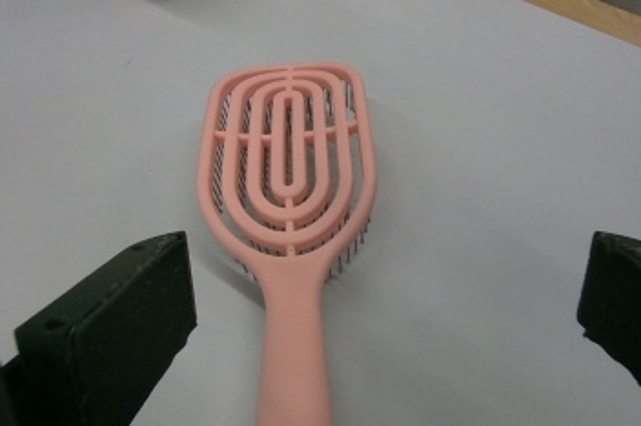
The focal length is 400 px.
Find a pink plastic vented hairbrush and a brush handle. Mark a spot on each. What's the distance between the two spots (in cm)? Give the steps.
Pink plastic vented hairbrush: pixel (286, 179), depth ~ 16.3 cm
Brush handle: pixel (294, 390), depth ~ 12.1 cm
Difference in the image plane ~ 6.9 cm
Depth difference = 16.3 - 12.1 = 4.2 cm
Total distance = sqrt(difference in the image plane**2 + depth difference**2) = sqrt(6.9**2 + 4.2**2) = 8.1 cm
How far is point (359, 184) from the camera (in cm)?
19.7
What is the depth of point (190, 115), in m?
0.216
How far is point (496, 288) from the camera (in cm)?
17.7
